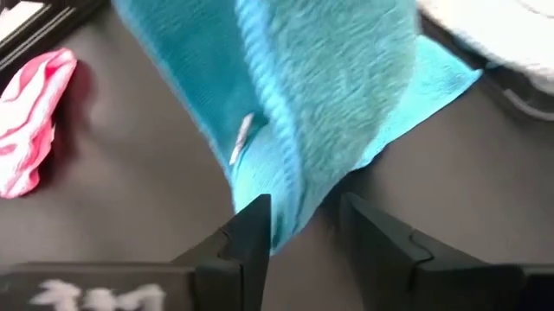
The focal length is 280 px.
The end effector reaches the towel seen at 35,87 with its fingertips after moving three hundred thirty-six millimetres left, thirteen millimetres up and two hundred eighty-four millimetres forward.
